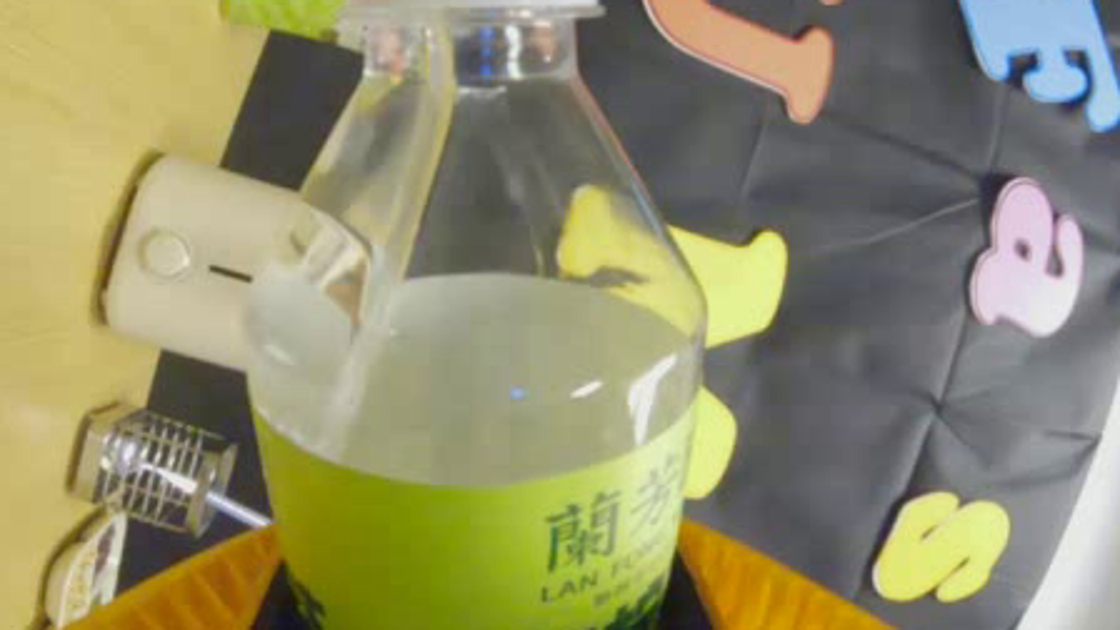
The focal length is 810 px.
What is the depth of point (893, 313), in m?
0.878
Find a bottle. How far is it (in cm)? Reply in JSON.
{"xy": [476, 301], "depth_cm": 9.0}
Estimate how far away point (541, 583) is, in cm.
8.9
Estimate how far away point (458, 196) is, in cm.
9.3
